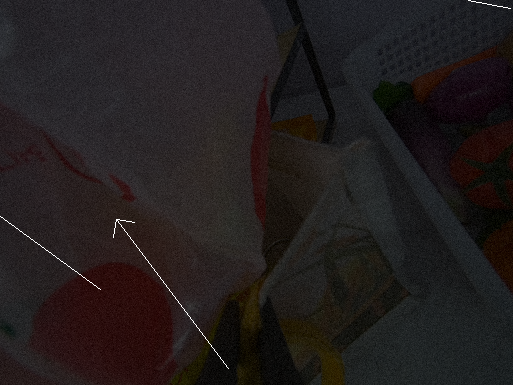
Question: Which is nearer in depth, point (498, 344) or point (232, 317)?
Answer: point (232, 317)

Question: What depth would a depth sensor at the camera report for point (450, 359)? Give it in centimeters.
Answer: 20.3 cm

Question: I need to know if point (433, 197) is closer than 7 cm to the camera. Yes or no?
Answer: no

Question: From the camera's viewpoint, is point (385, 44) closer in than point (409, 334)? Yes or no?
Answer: no

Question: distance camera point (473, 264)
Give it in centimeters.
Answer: 14.7 cm

